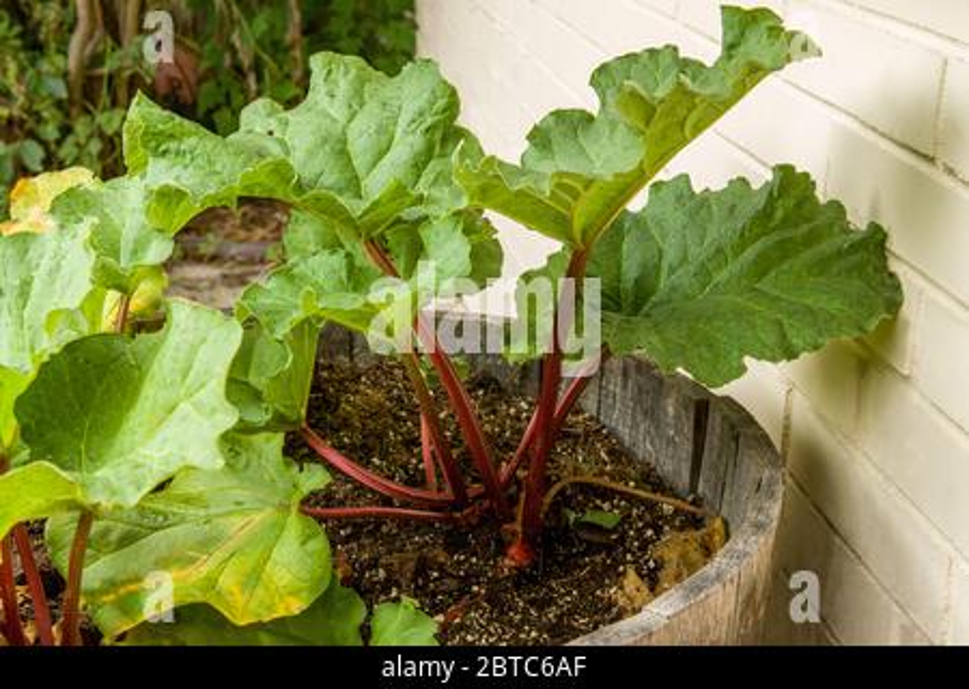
What distance separates the large green rhubarb leaf near [625, 132] from the camera (cm)? No need to be exact. Answer: 235
distance from the spot at [390, 433] to the spot at [270, 356] (cm)? No need to be exact. Answer: 34
Estimate how far the red rhubarb stalk near [543, 433] lies from the large green rhubarb leaf near [625, 132] in the physical scene. Answer in cm. No need to be exact. Answer: 38
Give me the range from the camera to the wooden half barrel planter. Answer in cm. No need to be exact. Answer: 269
If I'm looking through this camera, how far away is the red rhubarb stalk near [543, 433] (cm)? No need to be exact. Answer: 253
Length of the straight line joining the spot at [76, 278] and the wooden half barrel planter near [687, 466] (cm)? No need to be exact. Answer: 82
